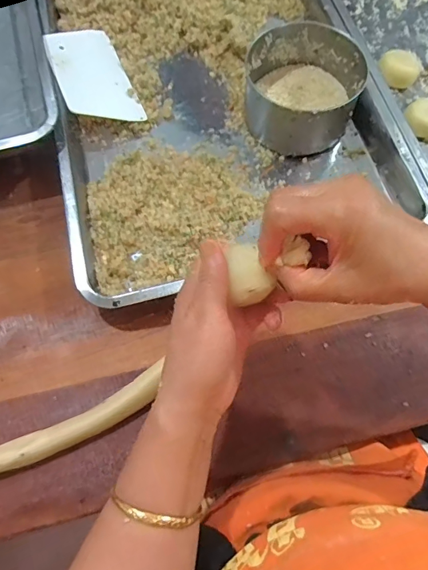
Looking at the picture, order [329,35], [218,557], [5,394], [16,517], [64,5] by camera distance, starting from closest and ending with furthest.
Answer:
[218,557] < [16,517] < [5,394] < [329,35] < [64,5]

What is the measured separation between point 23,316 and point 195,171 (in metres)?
0.26

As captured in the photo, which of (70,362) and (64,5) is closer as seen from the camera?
(70,362)

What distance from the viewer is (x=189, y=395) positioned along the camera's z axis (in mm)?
270

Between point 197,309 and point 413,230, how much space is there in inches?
5.81

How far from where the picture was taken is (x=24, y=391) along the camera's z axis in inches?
16.59

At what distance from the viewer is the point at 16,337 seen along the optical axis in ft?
1.45

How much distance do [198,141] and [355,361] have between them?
0.33m

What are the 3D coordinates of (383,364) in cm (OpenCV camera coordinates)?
(18.3, 8.7, 44.9)

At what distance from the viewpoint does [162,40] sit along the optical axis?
0.58 meters

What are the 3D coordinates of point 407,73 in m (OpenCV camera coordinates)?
(0.263, -0.288, 0.563)

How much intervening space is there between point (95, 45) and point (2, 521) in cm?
55.6

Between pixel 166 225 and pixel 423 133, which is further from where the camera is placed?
pixel 423 133

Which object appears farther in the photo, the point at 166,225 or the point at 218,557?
the point at 166,225

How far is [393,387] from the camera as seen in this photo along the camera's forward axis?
1.442 ft

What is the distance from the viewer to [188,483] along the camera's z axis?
277 mm

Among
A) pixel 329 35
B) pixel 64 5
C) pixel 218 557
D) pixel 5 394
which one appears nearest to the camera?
pixel 218 557

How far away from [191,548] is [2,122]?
0.51 meters

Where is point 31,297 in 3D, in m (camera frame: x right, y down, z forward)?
(-0.201, 0.014, 0.457)

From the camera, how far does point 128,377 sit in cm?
43.3

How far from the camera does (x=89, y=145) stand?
51.9cm

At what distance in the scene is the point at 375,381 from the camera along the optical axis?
0.44m

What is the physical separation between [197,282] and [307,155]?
1.015 feet
